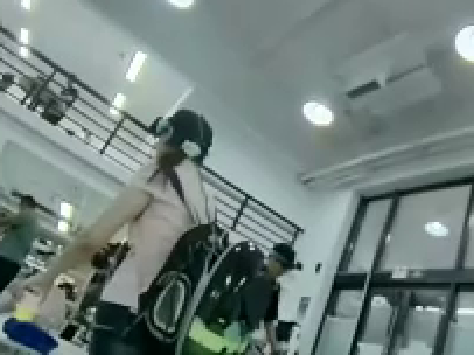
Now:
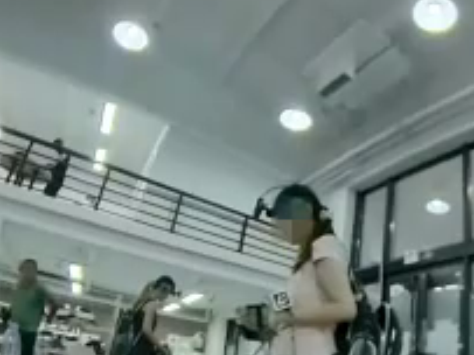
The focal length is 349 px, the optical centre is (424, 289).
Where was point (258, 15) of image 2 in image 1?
[306, 3]
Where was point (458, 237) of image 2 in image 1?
[450, 263]
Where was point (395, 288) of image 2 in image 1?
[378, 299]
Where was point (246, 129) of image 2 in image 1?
[267, 111]
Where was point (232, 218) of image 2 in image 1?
[232, 194]
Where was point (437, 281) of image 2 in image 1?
[420, 301]
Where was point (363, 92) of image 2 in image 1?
[389, 102]
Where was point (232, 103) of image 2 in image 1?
[260, 83]
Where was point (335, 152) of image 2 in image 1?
[348, 154]
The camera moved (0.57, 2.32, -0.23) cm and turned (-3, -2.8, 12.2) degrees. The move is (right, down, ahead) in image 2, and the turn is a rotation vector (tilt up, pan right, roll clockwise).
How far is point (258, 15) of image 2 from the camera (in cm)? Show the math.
Match in image 1: (306, 3)
Lens distortion: too large to triangulate
Depth ≈ 366.7 cm
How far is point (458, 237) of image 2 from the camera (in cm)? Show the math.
Match in image 1: (450, 263)
Lens distortion: small
Corrected for the turn = (450, 263) rotated by (3, 2.8, -12.2) degrees = (459, 238)
Shift in x = 459 − 458 = 1 px, too small to triangulate
Depth ≈ 488.2 cm
